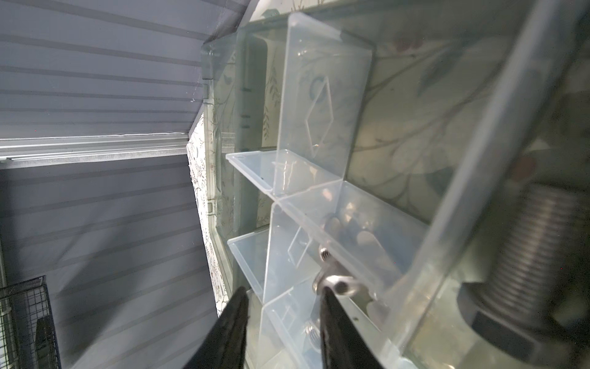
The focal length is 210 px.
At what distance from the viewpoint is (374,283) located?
0.06 m

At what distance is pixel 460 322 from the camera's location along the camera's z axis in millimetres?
94

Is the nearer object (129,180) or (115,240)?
(115,240)

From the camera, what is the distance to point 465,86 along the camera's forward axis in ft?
0.26

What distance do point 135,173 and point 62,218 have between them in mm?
162

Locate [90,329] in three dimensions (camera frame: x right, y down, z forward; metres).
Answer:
(-0.424, 0.308, 0.453)

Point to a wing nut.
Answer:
[333, 280]

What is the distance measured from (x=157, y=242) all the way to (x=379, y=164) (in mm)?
599

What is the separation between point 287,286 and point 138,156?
57.8 centimetres

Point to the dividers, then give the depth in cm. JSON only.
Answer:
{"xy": [319, 95], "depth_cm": 9.5}

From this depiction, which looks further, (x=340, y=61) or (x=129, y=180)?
(x=129, y=180)

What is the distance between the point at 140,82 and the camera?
333mm

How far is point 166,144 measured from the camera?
22.63 inches

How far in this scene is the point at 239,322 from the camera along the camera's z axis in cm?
7.3

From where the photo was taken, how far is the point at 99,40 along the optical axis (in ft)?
0.80

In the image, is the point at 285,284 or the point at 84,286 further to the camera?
the point at 84,286

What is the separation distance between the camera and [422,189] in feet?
0.32

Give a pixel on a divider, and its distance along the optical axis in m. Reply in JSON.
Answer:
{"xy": [296, 211], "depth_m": 0.093}

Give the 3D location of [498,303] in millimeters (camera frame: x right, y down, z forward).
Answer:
(69, 37, 67)

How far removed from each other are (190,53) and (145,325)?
58.2 cm
